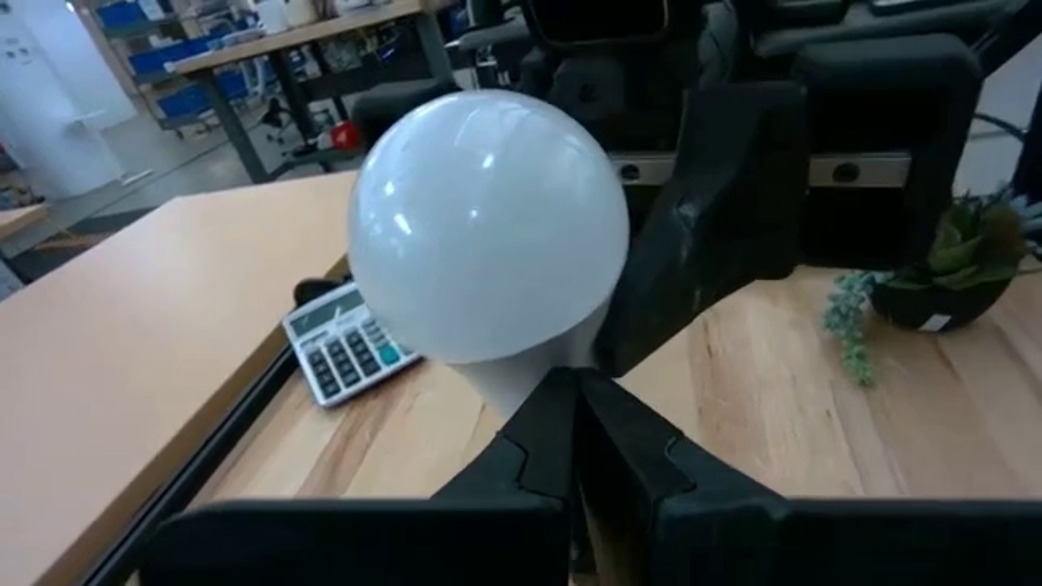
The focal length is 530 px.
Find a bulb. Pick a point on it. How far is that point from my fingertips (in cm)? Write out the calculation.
Where the fingertips would meet: pixel (574, 389), depth ≈ 11.0 cm
Bulb: pixel (490, 222), depth ≈ 9.6 cm
Ahead = object depth - fingertip depth = 9.6 - 11.0 = -1.4 cm
Right of the fingertips ≈ -1.6 cm
Down from the fingertips ≈ -3.3 cm
Distance = √(ahead² + right² + down²) = √((-1.4)² + (-1.6)² + (-3.3)²) = 3.9 cm
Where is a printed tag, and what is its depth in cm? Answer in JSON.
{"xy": [938, 319], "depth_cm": 41.1}
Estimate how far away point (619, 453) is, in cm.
7.1
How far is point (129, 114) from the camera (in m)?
4.811
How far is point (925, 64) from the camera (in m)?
0.121
